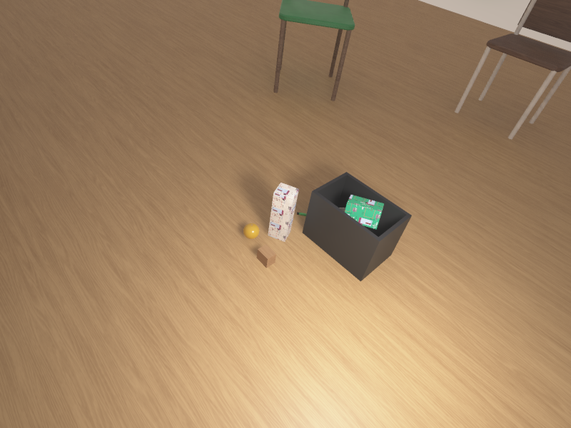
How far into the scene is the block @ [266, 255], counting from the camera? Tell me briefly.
4.0 feet from the camera.

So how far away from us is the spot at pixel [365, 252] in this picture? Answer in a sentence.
It's about 3.9 feet away.

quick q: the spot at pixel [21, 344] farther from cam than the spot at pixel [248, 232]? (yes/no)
No

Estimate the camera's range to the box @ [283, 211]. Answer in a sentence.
Its depth is about 4.1 feet.

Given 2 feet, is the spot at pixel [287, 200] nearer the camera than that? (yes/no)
No

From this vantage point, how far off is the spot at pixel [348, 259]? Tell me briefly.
About 4.1 feet from the camera.

